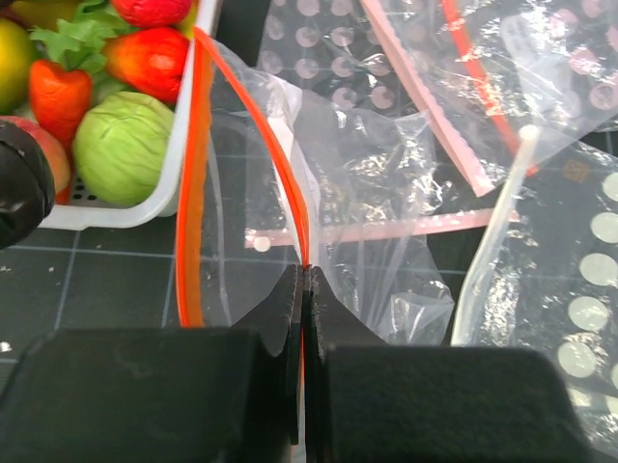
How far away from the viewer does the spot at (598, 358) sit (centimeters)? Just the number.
31.7

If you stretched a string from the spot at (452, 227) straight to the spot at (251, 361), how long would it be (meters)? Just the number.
0.346

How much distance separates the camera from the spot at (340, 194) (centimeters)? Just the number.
36.3

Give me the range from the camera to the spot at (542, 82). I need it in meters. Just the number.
0.357

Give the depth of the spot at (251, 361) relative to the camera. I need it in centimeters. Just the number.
3.9

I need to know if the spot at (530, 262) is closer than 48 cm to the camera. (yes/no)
Yes.

